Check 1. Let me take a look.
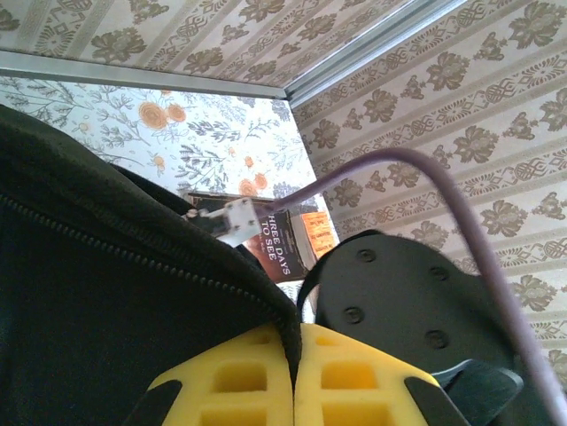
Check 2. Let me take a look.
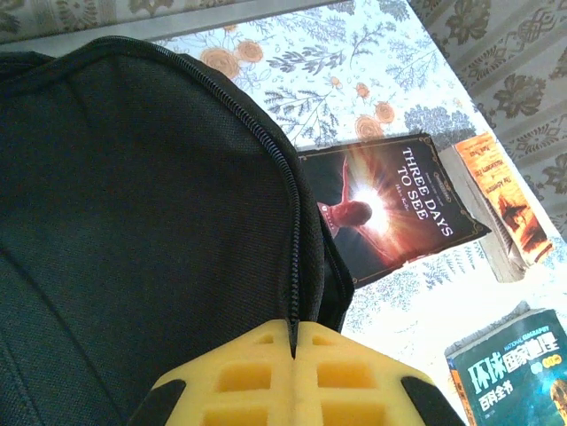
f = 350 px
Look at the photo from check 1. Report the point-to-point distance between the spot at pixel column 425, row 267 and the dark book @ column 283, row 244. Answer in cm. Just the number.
45.0
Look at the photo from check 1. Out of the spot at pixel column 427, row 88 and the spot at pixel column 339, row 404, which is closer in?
spot at pixel column 339, row 404
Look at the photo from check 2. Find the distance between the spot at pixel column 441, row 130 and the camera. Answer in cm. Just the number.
45.5
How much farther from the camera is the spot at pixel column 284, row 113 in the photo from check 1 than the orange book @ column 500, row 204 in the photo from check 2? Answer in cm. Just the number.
30.0
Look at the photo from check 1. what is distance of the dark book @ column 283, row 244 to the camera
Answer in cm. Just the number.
57.3
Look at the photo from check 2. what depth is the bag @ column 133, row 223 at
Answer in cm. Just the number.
21.0
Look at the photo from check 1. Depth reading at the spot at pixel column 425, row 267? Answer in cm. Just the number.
12.8
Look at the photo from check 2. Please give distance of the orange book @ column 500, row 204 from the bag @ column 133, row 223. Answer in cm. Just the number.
40.9
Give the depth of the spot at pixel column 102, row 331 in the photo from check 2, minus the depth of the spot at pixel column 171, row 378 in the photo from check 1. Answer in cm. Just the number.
12.8
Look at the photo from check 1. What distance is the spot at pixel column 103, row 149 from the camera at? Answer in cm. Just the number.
40.3
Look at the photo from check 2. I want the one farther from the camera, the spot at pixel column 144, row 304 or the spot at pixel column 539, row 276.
spot at pixel column 539, row 276
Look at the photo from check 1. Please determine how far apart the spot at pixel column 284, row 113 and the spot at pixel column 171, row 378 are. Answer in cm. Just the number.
69.4
